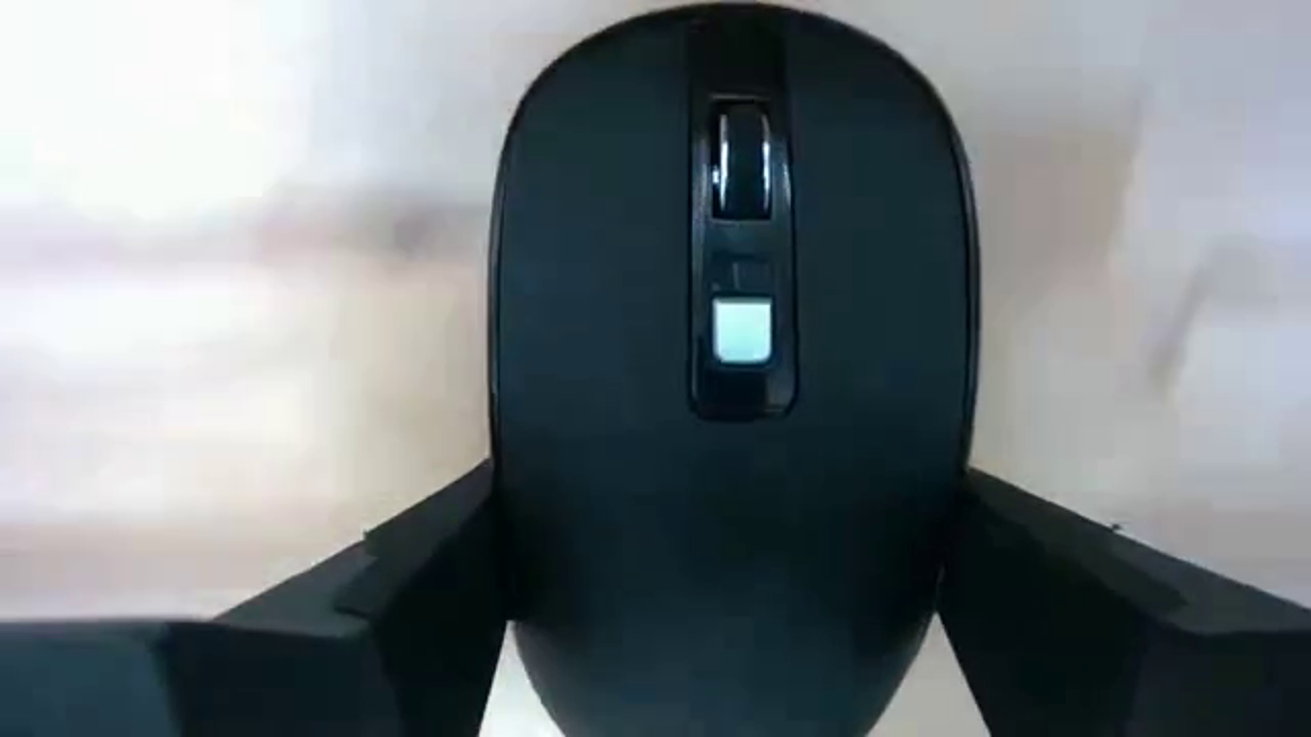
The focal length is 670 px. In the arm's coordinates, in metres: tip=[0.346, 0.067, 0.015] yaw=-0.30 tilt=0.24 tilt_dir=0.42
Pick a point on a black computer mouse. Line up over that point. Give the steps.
Black computer mouse: at (730, 410)
Spot straight below the gripper: (721, 490)
Gap right in the image ≈ -0.005 m
Gap up in the image ≈ 0.019 m
Image right, in the arm's axes = (cos(yaw), sin(yaw)) = (cos(-0.30), sin(-0.30)) = (0.955, -0.296)
Image up, in the arm's axes = (-sin(yaw), cos(yaw)) = (0.296, 0.955)
Move = gap right × image right + gap up × image up = -0.005 × (0.955, -0.296) + 0.019 × (0.296, 0.955) = (0.001, 0.020) m
New position = tip + move = (0.346, 0.067) + (0.001, 0.020) = (0.347, 0.087) m
Distance to move = √(0.001² + 0.020²) = 0.02002 m
Already lined up (within 0.02 m)? 0.02002 ≥ 0.02, so no
